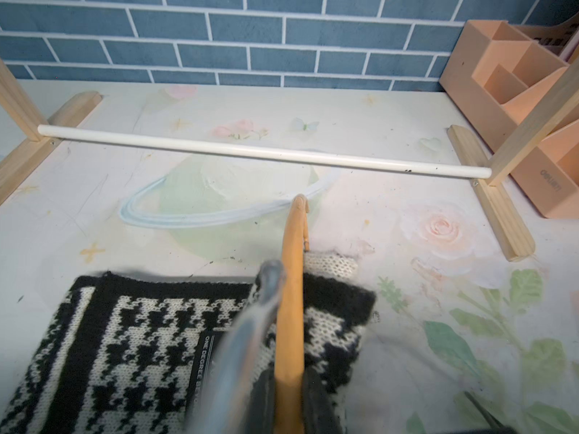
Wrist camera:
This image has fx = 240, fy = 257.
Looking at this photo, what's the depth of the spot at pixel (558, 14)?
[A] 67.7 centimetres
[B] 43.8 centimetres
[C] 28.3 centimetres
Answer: B
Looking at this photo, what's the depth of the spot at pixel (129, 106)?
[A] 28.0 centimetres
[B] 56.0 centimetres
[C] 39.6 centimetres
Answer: C
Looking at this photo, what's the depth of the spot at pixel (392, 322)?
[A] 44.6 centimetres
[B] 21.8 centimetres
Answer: B
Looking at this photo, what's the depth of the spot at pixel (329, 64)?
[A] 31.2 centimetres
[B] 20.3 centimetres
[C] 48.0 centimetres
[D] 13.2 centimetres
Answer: C
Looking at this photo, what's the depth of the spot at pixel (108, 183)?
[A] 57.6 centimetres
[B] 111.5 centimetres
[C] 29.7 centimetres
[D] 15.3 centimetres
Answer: C
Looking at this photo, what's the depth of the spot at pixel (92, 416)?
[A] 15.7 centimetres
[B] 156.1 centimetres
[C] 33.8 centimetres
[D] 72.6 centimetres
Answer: A
